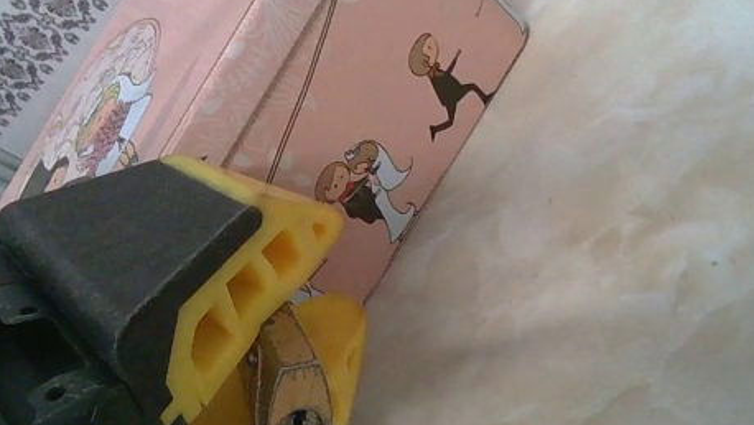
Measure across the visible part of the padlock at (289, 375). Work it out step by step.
True size ≈ 1.7 cm
Opposite edges: (250, 393), (321, 362)
Size in the image = sqrt((321 - 250)^2 + (393 - 362)^2) = 77 px
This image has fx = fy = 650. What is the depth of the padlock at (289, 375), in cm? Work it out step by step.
Distance from the camera = focal length * true size / size in the image = 650 * 1.7 / 77 = 14.4 cm
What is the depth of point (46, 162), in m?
0.27
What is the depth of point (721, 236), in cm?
14.2
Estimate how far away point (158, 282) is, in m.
0.10
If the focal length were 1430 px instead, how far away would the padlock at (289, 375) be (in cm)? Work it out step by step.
Distance from the camera = focal length * true size / size in the image = 1430 * 1.7 / 77 = 31.6 cm
